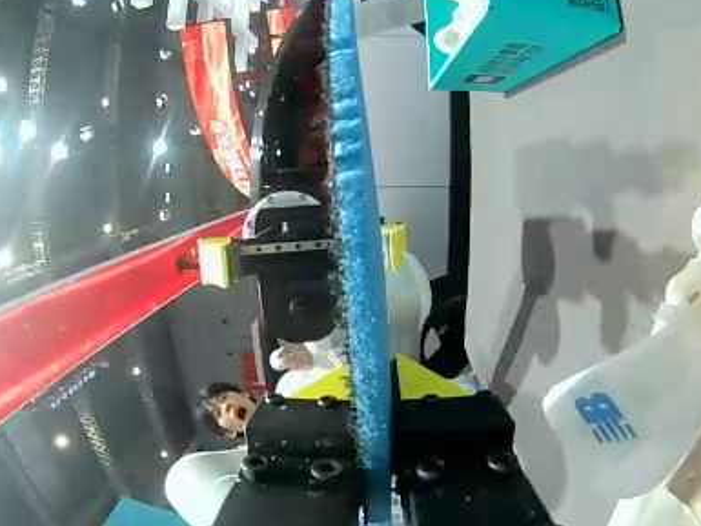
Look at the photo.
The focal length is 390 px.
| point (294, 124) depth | 101.4in |
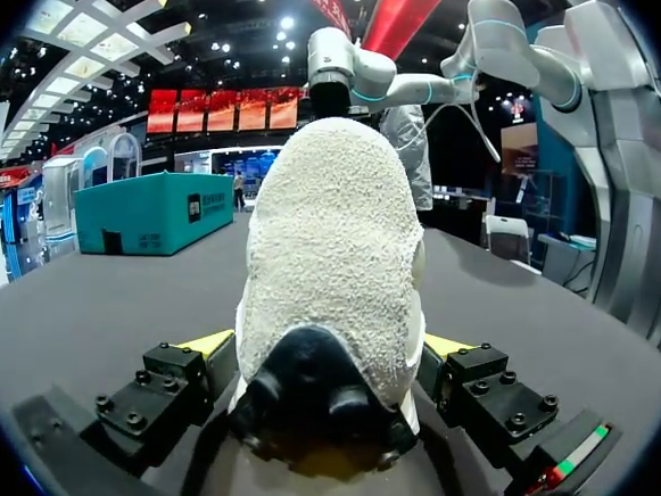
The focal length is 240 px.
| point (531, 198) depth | 70.1in |
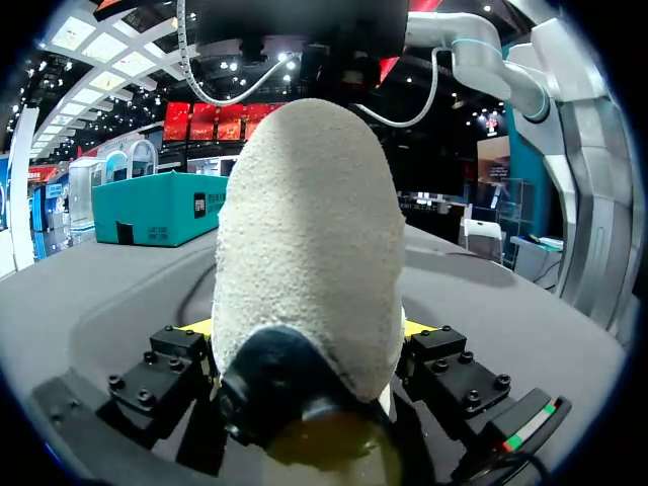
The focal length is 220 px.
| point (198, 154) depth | 173.9in |
